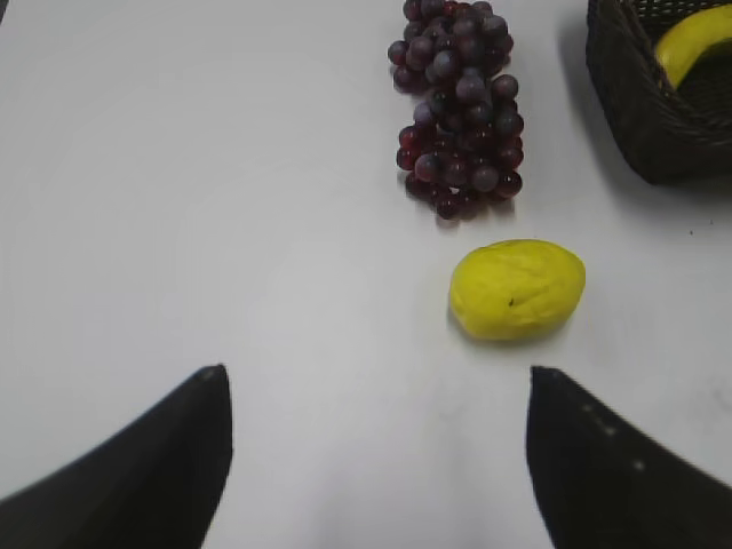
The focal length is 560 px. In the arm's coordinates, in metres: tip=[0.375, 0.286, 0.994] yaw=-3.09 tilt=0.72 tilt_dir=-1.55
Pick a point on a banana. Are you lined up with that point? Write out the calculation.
Banana: pixel (691, 44)
Spot straight below the gripper: (361, 451)
Offset right in the image ≈ 0.234 m
Offset up in the image ≈ 0.278 m
Image right, in the arm's axes = (cos(yaw), sin(yaw)) = (cos(-3.09), sin(-3.09)) = (-0.999, -0.052)
Image up, in the arm's axes = (-sin(yaw), cos(yaw)) = (0.052, -0.999)
Move = offset right · image right + offset up · image up = 0.234 · (-0.999, -0.052) + 0.278 · (0.052, -0.999) = (-0.219, -0.290) m
New position = tip + move = (0.375, 0.286) + (-0.219, -0.290) = (0.156, -0.004) m
Length of the move = √((-0.219)² + (-0.290)²) = 0.363 m
Lined up (within 0.02 m)? 0.363 ≥ 0.02, so no
